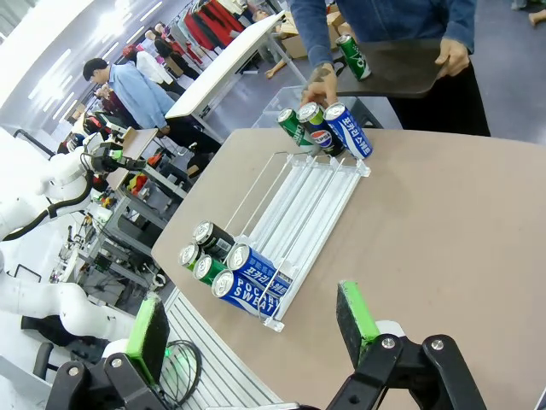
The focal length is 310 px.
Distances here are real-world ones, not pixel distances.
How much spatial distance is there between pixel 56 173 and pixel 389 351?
983 mm

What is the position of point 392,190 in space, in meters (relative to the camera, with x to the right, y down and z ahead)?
(0.233, -0.041, 0.570)

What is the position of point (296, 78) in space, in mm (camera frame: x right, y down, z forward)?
(254, -1453, 3168)

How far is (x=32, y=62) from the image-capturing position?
2960 millimetres

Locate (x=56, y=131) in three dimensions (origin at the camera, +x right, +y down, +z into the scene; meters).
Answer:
(-3.300, -1.215, 3.785)

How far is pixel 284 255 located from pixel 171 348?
57.8 cm

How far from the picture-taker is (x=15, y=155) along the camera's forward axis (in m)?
2.594

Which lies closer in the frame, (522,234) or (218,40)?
(522,234)

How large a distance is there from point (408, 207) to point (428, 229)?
0.066 m

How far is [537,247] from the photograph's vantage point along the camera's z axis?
332 millimetres

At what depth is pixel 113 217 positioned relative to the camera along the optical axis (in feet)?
7.574

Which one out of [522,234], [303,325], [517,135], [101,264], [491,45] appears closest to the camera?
[522,234]

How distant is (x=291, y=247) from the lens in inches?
25.55

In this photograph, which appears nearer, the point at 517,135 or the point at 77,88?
the point at 517,135

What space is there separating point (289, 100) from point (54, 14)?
11.684ft

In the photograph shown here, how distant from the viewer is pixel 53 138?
3.783m

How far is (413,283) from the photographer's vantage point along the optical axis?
446 millimetres

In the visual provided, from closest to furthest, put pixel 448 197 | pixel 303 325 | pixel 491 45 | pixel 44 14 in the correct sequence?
pixel 448 197, pixel 303 325, pixel 491 45, pixel 44 14

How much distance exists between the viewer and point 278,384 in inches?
19.22

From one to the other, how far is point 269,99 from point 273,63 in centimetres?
105.7

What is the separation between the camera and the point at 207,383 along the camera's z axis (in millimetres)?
765

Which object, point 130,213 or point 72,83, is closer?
point 130,213

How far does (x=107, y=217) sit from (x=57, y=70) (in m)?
2.976
